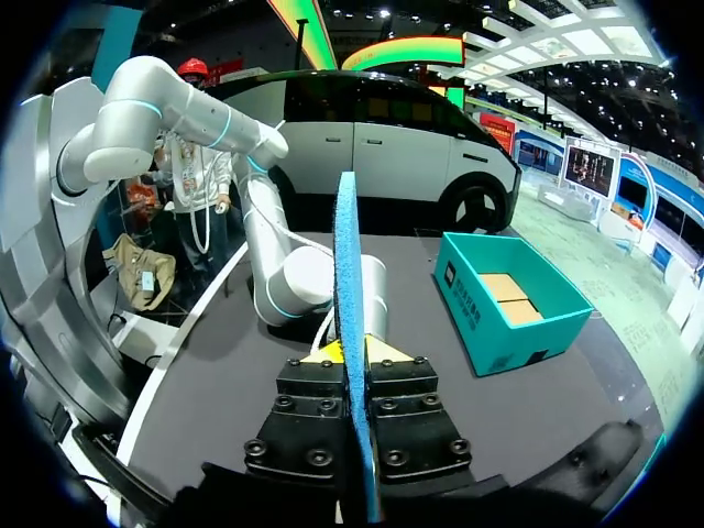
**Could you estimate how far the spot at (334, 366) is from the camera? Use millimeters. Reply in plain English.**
The camera sees the spot at (334, 366) at a depth of 86 mm.

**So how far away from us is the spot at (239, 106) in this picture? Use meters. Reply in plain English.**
In this image, the depth of the spot at (239, 106) is roughly 2.035 m.

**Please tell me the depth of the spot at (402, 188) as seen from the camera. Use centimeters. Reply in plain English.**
Relative to the camera, the spot at (402, 188) sits at a depth of 249.8 cm.

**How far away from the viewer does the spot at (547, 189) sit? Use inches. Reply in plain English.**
The spot at (547, 189) has a depth from the camera of 182.8 in.

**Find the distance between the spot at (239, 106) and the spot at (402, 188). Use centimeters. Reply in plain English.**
The spot at (402, 188) lies at a distance from the spot at (239, 106) of about 214.0 cm.

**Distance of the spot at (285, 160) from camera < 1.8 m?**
no

